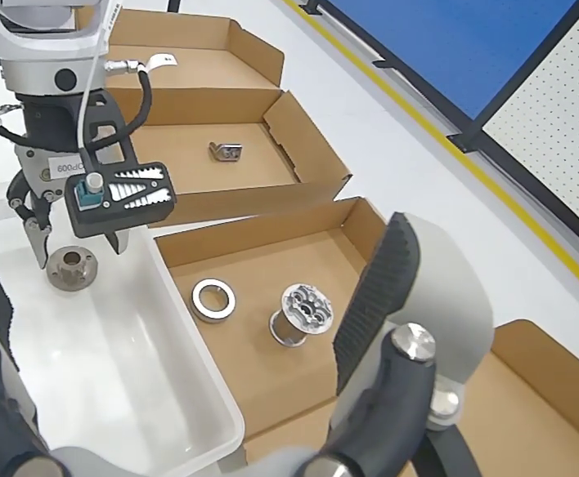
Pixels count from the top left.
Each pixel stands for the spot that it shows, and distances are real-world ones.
<question>What's the distance between the spot at (188, 35) and the spot at (446, 369)?</question>
<answer>68.0 cm.</answer>
<question>Which is closer: the spot at (188, 35), the spot at (269, 372)?</question>
<answer>The spot at (269, 372).</answer>
<question>Which sits in front relative to the camera, the spot at (516, 123) or the spot at (446, 369)?</question>
<answer>The spot at (446, 369).</answer>
<question>Work out how far the spot at (531, 453) is from the camera's viewpoint.</question>
<answer>36.1 cm.</answer>
<question>How far from the spot at (531, 453) is the spot at (110, 196)?</question>
<answer>38.3 cm.</answer>
<question>If you measured straight from the spot at (516, 123) to the spot at (244, 120) with a ruler, what would you get?</question>
<answer>92.7 cm.</answer>
